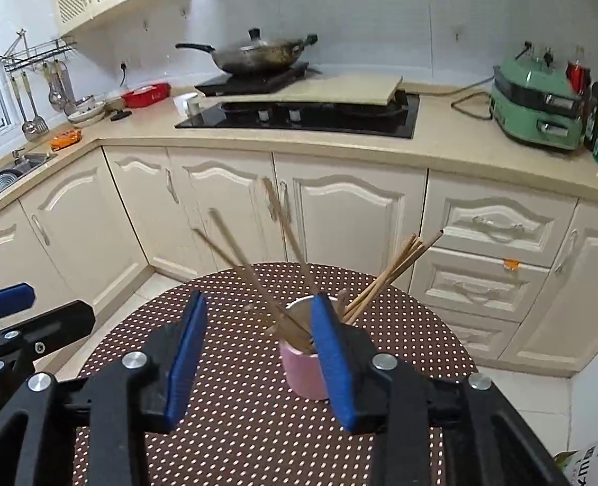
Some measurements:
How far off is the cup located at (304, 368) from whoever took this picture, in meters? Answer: 0.310 m
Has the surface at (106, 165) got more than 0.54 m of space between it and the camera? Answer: yes
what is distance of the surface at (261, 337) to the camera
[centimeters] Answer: 43.5 cm
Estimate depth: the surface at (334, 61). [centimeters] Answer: 112.0 cm
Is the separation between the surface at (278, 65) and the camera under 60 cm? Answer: no
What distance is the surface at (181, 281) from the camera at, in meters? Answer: 1.488 m
